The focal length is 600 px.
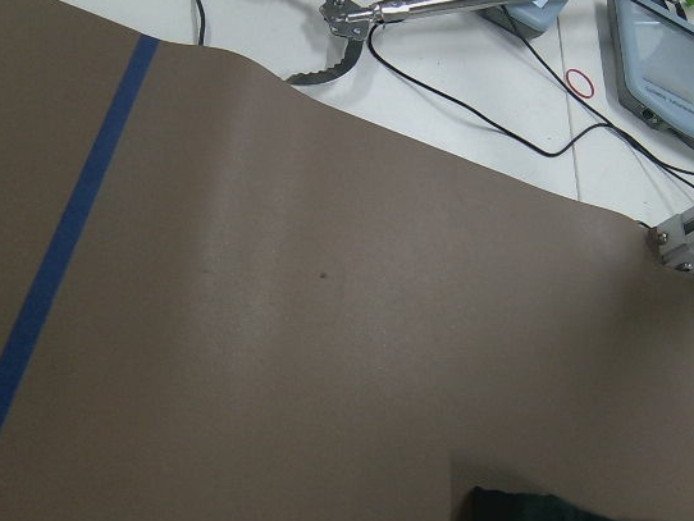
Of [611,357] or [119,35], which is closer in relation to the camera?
[119,35]

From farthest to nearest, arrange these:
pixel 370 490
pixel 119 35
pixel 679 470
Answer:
pixel 679 470 → pixel 119 35 → pixel 370 490

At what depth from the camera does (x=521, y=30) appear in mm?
672

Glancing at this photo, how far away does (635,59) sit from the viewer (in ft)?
2.33

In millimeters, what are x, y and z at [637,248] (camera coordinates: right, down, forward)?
(208, -8, 421)

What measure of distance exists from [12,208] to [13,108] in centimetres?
5.4

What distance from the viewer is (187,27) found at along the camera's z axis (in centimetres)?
49.1

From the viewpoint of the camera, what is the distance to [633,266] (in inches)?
16.19

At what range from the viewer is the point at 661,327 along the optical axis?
1.300 ft

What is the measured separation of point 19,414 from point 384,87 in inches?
16.57

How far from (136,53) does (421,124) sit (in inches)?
11.46

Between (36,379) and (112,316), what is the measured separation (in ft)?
0.12

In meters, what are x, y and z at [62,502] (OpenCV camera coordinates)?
(-0.105, 0.089, 0.223)

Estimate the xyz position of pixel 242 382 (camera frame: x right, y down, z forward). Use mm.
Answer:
(-47, 54, 269)

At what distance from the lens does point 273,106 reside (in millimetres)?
347

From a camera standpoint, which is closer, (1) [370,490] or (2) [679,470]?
(1) [370,490]

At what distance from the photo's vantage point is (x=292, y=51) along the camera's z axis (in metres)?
0.52

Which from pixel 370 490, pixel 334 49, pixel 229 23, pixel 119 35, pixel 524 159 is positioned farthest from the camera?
pixel 524 159

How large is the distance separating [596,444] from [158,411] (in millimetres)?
237

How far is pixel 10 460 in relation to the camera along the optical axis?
222 mm

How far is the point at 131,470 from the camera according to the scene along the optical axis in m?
0.24

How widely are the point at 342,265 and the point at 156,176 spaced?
0.10 m
